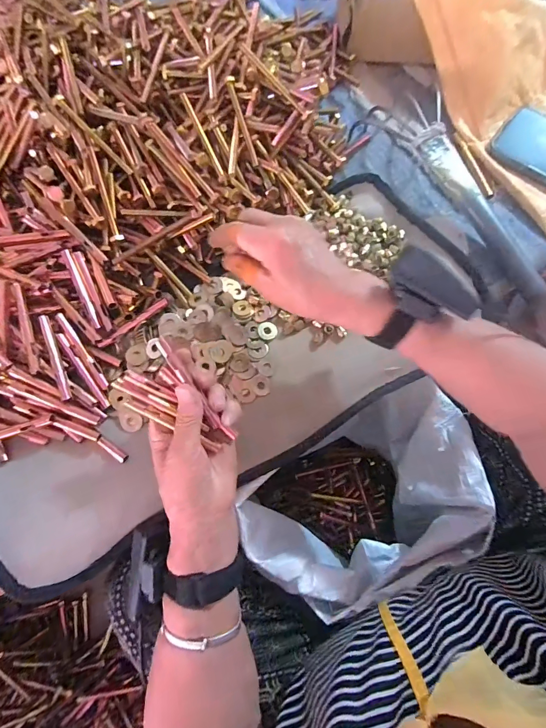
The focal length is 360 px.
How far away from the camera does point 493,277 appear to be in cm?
41.7

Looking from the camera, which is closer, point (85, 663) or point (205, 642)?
point (205, 642)

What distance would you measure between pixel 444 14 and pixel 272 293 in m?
0.428

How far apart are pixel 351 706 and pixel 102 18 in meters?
0.732

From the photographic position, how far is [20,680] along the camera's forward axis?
1.965 feet

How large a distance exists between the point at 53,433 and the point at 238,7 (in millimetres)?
544

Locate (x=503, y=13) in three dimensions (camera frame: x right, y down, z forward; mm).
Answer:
(262, -400, 412)

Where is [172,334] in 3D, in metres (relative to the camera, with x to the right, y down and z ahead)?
(-0.103, -0.031, 0.372)

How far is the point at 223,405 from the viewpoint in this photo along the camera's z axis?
30.1 centimetres

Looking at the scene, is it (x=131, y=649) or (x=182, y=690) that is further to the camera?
(x=131, y=649)

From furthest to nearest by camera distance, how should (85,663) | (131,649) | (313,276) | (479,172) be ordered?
1. (85,663)
2. (479,172)
3. (131,649)
4. (313,276)

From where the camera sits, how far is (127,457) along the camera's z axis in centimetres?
35.7

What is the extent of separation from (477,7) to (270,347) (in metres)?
0.461

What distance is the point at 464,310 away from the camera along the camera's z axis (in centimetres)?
26.8

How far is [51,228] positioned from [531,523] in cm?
60.6

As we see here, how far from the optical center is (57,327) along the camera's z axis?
36.6 centimetres

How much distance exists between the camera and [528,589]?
0.276 meters

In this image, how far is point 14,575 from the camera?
1.047 feet

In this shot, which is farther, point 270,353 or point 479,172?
point 479,172

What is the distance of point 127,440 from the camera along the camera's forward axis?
36.2cm

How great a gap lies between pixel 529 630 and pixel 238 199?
1.458 ft

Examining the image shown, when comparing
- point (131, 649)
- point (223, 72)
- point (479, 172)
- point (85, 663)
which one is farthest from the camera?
point (85, 663)

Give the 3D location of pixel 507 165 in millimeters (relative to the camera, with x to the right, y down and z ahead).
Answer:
(292, -248, 450)
